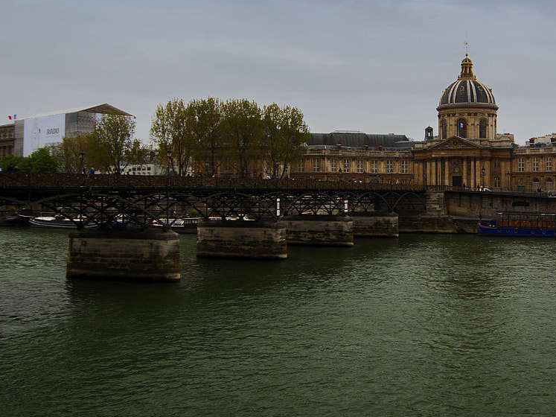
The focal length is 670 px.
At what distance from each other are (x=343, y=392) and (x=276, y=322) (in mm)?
10454

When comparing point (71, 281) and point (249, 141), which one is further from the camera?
point (249, 141)

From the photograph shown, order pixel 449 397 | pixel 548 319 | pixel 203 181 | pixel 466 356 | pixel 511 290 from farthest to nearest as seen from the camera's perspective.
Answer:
pixel 203 181 > pixel 511 290 > pixel 548 319 > pixel 466 356 > pixel 449 397

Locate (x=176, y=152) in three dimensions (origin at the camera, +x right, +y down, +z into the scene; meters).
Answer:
(-11.37, -6.50, 81.22)

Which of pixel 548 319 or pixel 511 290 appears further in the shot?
pixel 511 290

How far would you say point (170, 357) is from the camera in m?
24.0

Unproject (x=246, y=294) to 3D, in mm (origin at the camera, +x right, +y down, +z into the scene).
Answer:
(-1561, 4713, 37184)

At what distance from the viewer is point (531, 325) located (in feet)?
88.9

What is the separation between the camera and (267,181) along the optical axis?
201ft

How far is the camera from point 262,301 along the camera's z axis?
34.8 m

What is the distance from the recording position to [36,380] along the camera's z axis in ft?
71.3

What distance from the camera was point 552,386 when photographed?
62.1 ft

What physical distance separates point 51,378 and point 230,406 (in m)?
6.49

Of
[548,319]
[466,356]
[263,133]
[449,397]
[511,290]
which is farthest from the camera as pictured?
[263,133]

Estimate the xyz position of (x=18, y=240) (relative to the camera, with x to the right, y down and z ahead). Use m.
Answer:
(-25.44, 3.32, 72.88)

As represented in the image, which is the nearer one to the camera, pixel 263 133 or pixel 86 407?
pixel 86 407

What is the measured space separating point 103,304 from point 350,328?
43.3ft

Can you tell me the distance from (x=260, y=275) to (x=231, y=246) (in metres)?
10.4

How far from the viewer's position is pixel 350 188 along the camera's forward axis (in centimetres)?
7184

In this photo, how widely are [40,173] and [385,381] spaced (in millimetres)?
24741

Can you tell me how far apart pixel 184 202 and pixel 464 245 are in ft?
106

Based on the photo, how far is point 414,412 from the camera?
1746 cm

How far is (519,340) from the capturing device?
80.5 ft
